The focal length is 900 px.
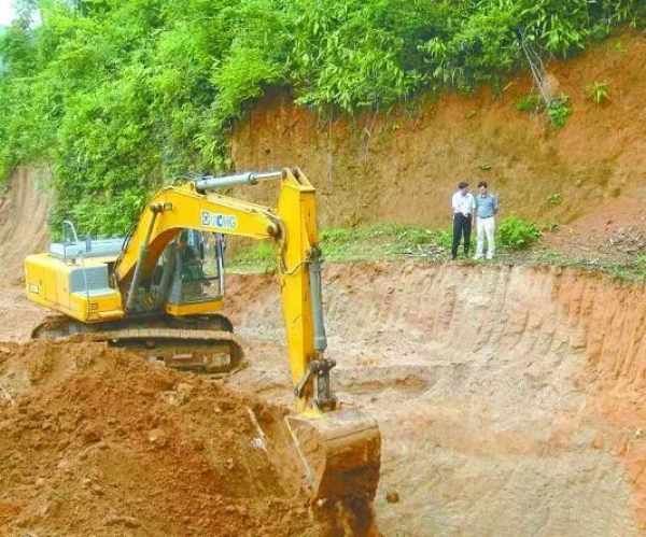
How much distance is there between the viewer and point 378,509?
820cm

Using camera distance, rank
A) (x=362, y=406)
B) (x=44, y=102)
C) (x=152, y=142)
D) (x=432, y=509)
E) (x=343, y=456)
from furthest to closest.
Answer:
(x=44, y=102) → (x=152, y=142) → (x=362, y=406) → (x=432, y=509) → (x=343, y=456)

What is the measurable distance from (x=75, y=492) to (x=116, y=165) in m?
16.5

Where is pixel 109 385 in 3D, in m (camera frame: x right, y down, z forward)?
(-2.01, 1.10, 8.48)

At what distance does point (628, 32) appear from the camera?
50.8ft

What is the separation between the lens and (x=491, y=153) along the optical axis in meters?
16.2

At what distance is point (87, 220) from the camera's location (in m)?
21.8

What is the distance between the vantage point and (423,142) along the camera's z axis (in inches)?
674

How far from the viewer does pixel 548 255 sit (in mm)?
13531

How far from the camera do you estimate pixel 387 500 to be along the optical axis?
8383 mm

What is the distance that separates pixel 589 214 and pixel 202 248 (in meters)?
6.67

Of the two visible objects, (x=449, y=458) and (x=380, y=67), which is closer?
(x=449, y=458)

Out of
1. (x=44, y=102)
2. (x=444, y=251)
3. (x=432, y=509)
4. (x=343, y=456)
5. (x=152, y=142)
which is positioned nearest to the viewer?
(x=343, y=456)

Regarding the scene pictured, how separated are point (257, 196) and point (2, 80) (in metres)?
17.3

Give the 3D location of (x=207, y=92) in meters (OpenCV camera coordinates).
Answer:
(-2.66, -4.05, 20.72)

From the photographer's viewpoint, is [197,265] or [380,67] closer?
[197,265]

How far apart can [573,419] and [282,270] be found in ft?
15.1

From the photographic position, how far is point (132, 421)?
7844 mm

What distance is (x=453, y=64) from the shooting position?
1653 centimetres

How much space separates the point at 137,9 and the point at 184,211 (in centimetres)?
1757

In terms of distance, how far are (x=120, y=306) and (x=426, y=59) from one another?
832 centimetres

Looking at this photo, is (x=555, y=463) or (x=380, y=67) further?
(x=380, y=67)

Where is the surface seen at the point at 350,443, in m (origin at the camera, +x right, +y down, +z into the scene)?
(0.20, 1.30, 6.67)
